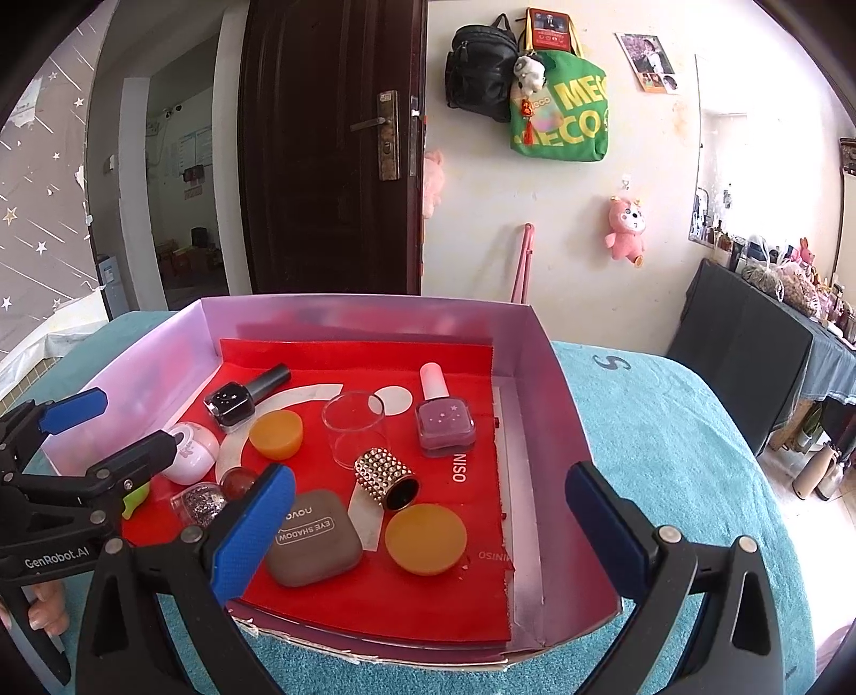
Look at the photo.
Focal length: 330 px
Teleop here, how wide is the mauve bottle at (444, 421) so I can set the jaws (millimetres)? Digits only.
32
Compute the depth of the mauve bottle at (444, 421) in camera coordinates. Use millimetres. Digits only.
197
